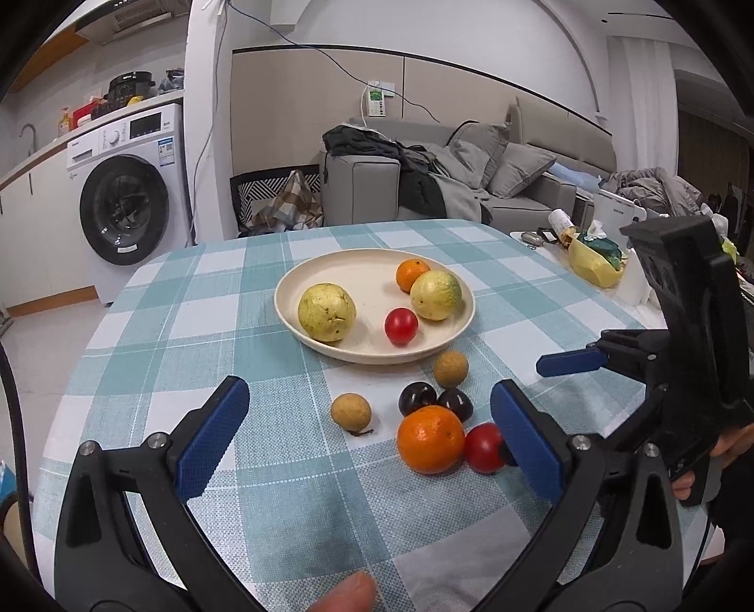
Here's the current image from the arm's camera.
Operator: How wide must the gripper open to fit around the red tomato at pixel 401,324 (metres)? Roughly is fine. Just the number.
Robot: 0.03
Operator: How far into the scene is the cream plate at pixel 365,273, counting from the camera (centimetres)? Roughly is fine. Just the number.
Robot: 35
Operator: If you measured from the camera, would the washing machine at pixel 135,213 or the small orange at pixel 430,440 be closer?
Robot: small orange
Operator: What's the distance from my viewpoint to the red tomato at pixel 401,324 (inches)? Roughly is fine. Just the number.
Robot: 9
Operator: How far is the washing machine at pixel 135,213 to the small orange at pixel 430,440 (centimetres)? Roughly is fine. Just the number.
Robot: 153
